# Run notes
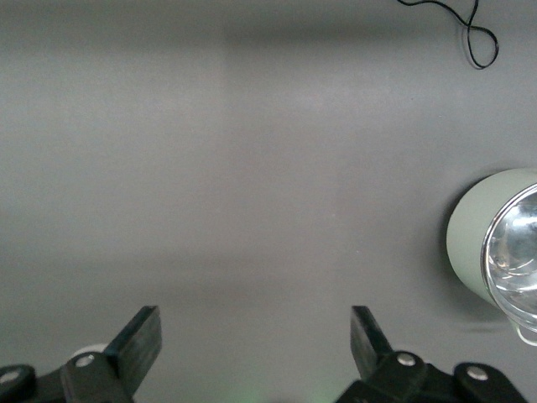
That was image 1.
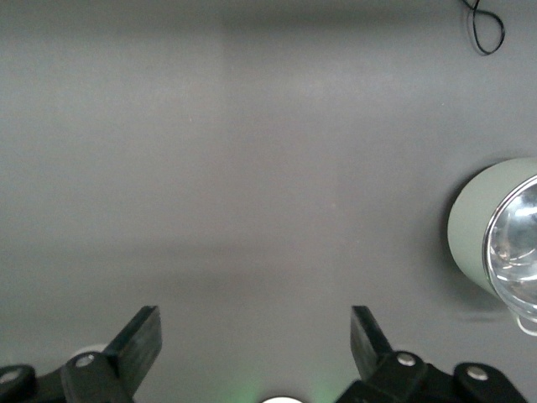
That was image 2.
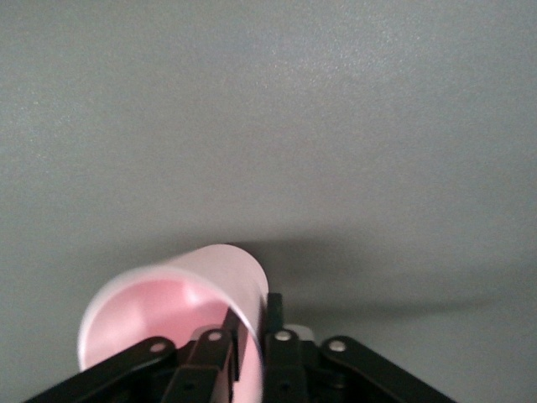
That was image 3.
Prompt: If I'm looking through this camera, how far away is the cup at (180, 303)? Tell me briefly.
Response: Its depth is about 7.2 inches.

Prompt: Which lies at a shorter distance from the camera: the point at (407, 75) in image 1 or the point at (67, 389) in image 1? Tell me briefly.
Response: Looks like the point at (67, 389) in image 1.

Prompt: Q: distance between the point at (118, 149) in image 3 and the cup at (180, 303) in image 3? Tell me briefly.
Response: The distance is about 3.9 inches.

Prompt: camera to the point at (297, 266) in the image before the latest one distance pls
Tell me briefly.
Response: Close to 25.1 inches.

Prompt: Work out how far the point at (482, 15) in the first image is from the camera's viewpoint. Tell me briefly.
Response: Roughly 21.6 inches.

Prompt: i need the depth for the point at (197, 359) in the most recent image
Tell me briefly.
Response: Looks like 4.1 inches.

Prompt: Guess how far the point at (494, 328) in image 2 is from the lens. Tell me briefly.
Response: Roughly 25.1 inches.

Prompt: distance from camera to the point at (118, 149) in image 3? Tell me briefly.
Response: The depth is 7.8 inches.

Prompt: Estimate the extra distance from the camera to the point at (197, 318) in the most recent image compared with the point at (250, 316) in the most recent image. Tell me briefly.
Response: The gap is 2.4 inches.

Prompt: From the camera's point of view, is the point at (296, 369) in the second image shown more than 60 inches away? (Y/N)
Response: N

